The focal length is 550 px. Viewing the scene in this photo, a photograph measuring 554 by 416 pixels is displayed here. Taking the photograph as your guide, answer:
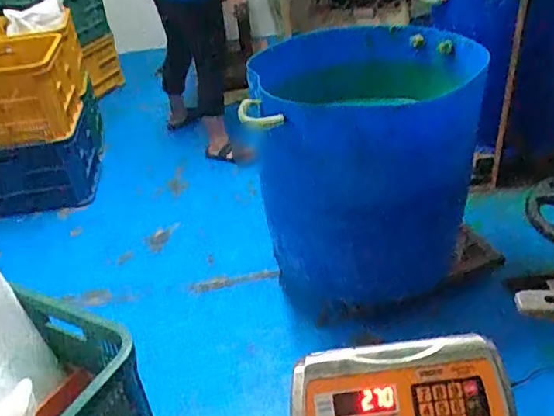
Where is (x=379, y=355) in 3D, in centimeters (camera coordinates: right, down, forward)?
(11.7, 16.8, 62.3)

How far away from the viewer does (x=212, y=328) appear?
167.1cm

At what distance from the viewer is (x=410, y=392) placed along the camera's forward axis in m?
0.61

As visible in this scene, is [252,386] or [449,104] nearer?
[449,104]

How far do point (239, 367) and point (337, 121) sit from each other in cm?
76.1

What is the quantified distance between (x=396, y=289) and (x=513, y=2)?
1001 mm

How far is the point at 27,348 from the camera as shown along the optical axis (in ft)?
2.93

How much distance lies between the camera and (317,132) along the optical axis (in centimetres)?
133.6

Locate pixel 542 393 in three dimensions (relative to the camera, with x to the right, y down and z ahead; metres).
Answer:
(0.627, 0.438, 1.288)

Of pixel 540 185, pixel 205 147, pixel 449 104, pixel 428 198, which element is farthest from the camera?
pixel 205 147

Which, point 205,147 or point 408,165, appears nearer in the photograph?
point 408,165

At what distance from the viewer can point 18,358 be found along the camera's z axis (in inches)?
34.83

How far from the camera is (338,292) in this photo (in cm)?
155.5

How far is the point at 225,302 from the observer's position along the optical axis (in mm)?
1709

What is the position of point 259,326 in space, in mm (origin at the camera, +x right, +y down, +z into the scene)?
(-54, 360, 1663)

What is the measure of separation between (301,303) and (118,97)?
1598 mm

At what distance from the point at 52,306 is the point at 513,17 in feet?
5.31

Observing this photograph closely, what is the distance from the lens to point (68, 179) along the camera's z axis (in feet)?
7.01

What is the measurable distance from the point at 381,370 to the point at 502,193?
1.46m

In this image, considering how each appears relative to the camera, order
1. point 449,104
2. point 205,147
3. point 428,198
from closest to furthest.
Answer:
point 449,104, point 428,198, point 205,147

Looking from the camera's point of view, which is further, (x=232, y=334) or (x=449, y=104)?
(x=232, y=334)

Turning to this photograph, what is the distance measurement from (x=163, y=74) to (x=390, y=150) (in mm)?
1399

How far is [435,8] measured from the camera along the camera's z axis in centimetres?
183.5
